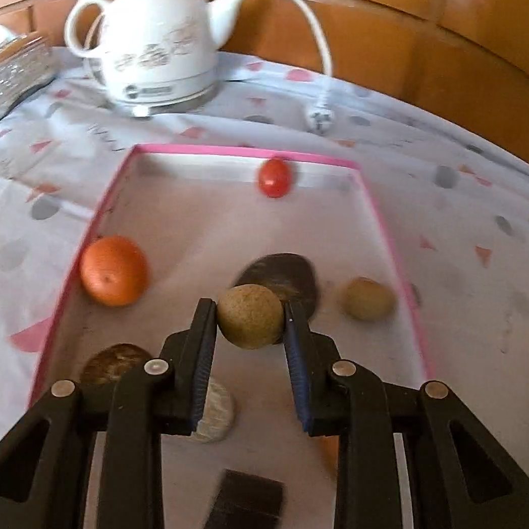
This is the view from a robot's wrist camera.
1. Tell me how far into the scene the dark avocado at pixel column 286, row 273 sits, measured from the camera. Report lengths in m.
Approximately 0.159 metres.
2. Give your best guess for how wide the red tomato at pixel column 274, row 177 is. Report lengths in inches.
Approximately 1.1 inches.
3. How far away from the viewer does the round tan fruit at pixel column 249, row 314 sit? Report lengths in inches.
Approximately 4.3 inches.
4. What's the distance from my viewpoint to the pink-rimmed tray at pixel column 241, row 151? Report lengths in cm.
Approximately 24.2 centimetres.
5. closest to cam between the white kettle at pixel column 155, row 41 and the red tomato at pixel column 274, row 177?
The red tomato.
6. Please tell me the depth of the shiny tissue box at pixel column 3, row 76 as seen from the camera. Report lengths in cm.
Approximately 31.5 centimetres.
